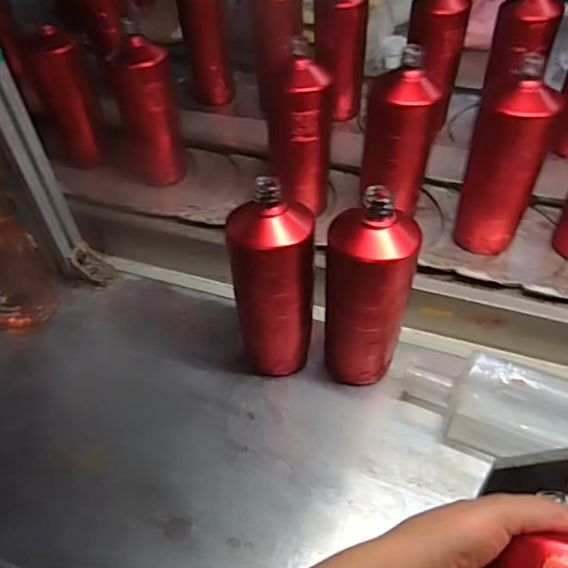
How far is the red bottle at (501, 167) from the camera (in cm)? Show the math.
Opposite edges: (536, 52), (475, 254)
Actual size ≈ 24.0 cm
Size in pixels = √((536 − 475)² + (254 − 52)²) = 211 px
Focal length ≈ 520 px
Depth = focal length × actual size / size in pixels = 520 × 24.0 / 211 = 59.1 cm
